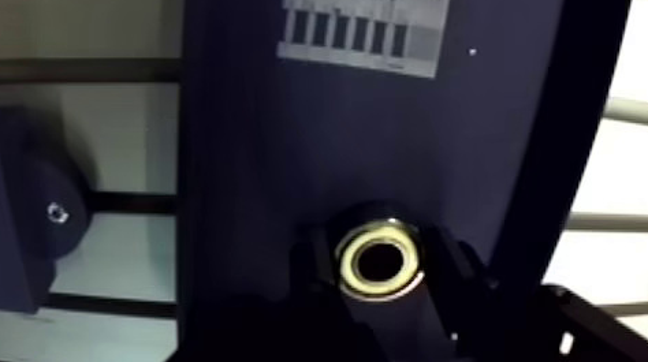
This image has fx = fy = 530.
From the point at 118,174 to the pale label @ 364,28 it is 9.8 cm.
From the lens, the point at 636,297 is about 22.4 cm away.
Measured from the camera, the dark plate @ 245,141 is 16.8 cm away.
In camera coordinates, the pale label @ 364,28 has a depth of 15.4 cm.
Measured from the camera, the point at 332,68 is 16.0 cm away.
